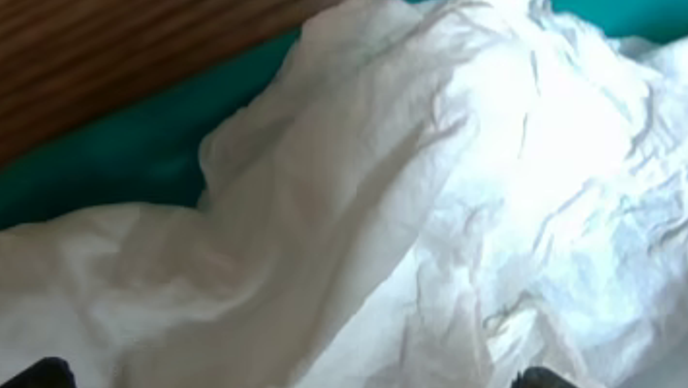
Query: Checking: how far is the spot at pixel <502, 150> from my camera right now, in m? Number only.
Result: 0.108
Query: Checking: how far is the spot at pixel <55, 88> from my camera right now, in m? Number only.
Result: 0.128
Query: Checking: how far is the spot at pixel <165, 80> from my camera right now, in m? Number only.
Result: 0.129
